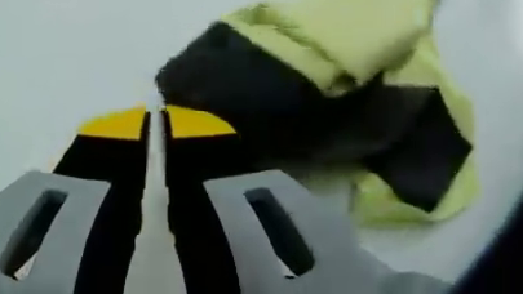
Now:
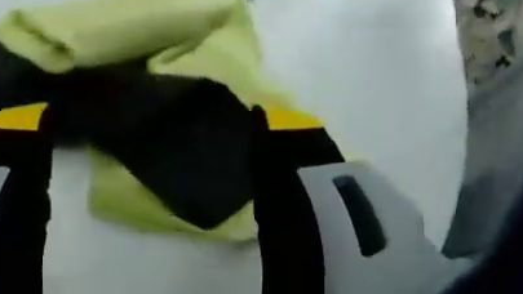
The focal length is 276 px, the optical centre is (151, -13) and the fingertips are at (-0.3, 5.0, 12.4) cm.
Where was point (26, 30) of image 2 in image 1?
[291, 37]
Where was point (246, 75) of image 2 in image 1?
[442, 81]
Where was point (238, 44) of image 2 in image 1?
[432, 51]
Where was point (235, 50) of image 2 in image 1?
[431, 58]
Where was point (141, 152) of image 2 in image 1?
[391, 158]
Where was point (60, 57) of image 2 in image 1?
[338, 77]
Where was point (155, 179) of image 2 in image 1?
[401, 179]
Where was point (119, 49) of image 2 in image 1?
[377, 63]
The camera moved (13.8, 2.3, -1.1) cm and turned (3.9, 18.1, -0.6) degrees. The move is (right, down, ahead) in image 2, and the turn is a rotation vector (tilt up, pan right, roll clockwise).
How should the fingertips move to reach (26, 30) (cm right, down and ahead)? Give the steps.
Same point in image 1: (291, 37)
Lens distortion: too large to triangulate
Depth by eye: about 21.6 cm
Right of the camera: about -10.7 cm
Down from the camera: about 3.7 cm
Offset = (right, down, depth) - fingertips = (-10.7, 3.7, 21.6) - (-0.3, 5.0, 12.4) = (-10.4, -1.3, 9.2) cm
Would closing now pinch that exact spot? no
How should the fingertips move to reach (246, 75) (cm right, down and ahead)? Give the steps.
Same point in image 1: (442, 81)
Lens distortion: too large to triangulate
Depth by eye: about 22.0 cm
Right of the camera: about 8.2 cm
Down from the camera: about 7.6 cm
Offset = (right, down, depth) - fingertips = (8.2, 7.6, 22.0) - (-0.3, 5.0, 12.4) = (8.5, 2.6, 9.6) cm
Would closing now pinch that exact spot? no
